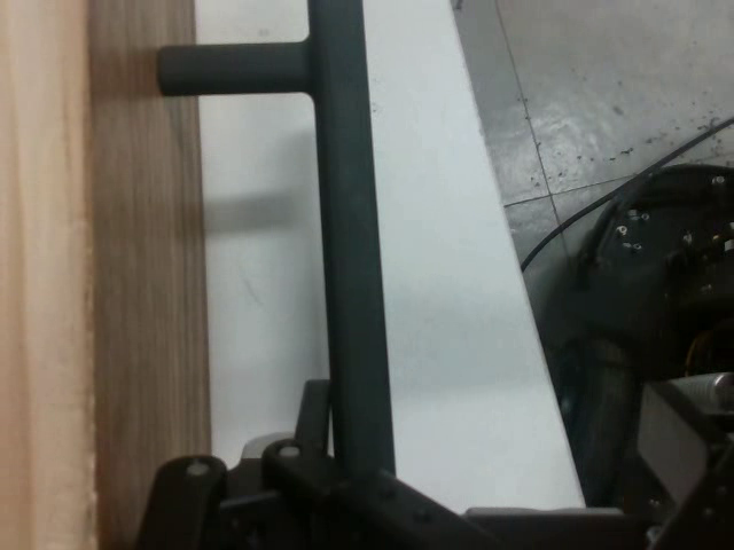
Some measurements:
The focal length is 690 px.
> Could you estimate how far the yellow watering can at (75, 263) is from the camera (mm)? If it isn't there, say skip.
skip
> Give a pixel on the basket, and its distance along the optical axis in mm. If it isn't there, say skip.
skip
> In three-dimensional space, how far apart are the point at (332, 29) and the point at (343, 169) (mm)?
Estimated: 33 millimeters.
> i need the depth for the handle at (350, 229)
(Unit: mm)
If it isn't there, say skip.
Approximately 149 millimeters.
